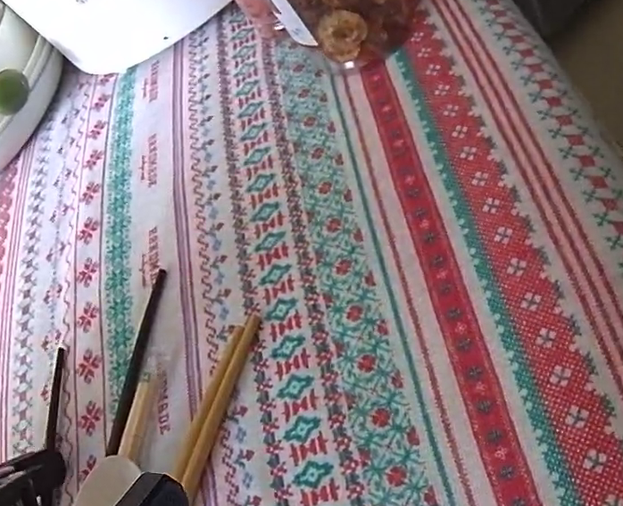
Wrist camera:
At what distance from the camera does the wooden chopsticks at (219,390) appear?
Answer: 0.264 metres
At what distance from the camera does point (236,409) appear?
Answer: 0.262 metres
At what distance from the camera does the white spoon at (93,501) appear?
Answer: 0.253 metres
